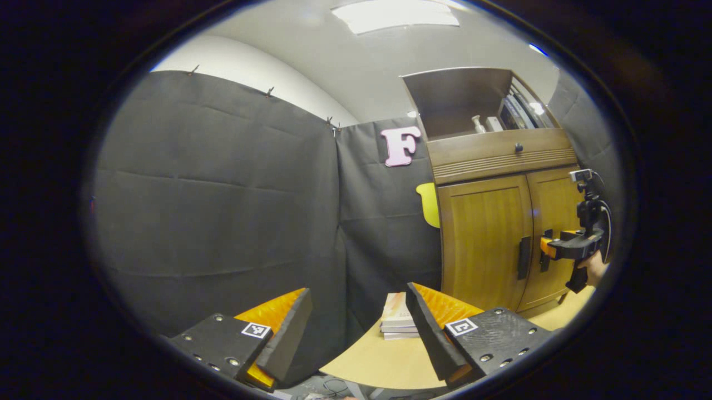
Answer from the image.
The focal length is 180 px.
Input: What's the range from the camera to the spot at pixel column 333, row 260?
Output: roughly 1.02 metres
Input: Would the spot at pixel column 252, row 235 be more than 0.3 metres from the camera in this shot? True or false?
Output: true
Input: The spot at pixel column 273, row 206 and the spot at pixel column 334, row 122: which of them is farther from the lens?
Output: the spot at pixel column 334, row 122
Input: Tell me how far it is between the spot at pixel column 387, row 144 and the spot at pixel column 273, row 206.
Output: roughly 0.93 metres
Input: What depth would a depth sensor at the camera report for the spot at pixel column 340, row 129?
Output: roughly 1.38 metres
